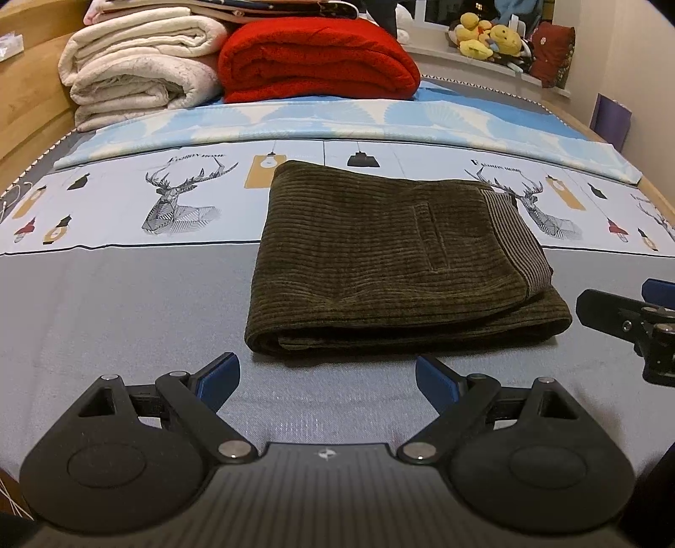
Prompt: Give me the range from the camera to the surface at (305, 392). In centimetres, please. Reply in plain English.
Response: Roughly 25.8 cm.

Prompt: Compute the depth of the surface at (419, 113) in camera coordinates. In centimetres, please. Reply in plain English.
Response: Its depth is about 73.4 cm.

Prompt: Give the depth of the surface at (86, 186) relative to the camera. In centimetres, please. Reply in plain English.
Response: Maybe 49.6 cm.

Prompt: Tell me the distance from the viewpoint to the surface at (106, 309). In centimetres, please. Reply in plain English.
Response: About 30.3 cm from the camera.

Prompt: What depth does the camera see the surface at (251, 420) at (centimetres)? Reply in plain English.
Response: That's 23.8 cm.

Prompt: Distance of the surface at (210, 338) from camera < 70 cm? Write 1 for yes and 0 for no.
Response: 1

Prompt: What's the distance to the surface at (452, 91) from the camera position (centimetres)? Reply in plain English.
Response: Looks like 97.3 cm.

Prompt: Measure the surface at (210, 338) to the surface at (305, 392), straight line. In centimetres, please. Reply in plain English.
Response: The distance is about 10.8 cm.

